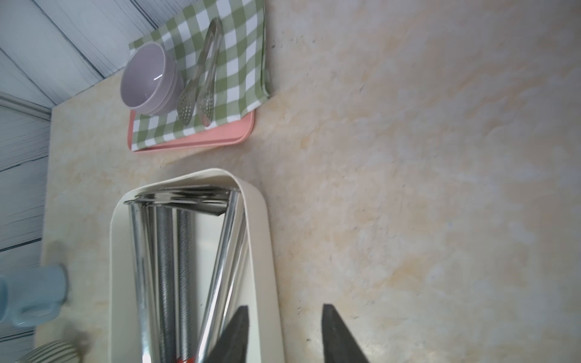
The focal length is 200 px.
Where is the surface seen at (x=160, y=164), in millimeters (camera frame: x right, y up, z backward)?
(-256, 51, -411)

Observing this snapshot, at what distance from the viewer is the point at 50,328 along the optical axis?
0.497 meters

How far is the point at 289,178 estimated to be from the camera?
30.0 centimetres

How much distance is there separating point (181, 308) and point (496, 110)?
46.0 centimetres

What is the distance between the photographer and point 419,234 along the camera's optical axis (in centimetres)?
23.5

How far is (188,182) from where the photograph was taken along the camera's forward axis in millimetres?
295

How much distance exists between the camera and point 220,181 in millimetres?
282

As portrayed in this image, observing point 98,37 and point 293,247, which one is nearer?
point 293,247

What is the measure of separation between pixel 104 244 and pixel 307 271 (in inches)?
18.50

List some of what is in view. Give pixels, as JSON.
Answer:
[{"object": "box wall", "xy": [260, 251]}]

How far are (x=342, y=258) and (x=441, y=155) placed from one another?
0.163m

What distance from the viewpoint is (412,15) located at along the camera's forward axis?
0.851 feet

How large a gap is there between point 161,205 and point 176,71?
8.09 inches

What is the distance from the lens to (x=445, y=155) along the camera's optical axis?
232 millimetres

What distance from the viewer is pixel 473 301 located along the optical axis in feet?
0.695

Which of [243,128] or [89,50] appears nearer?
[243,128]

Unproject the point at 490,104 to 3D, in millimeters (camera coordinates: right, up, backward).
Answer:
(222, 89, -222)

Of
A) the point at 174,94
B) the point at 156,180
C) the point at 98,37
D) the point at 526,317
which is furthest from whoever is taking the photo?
the point at 98,37
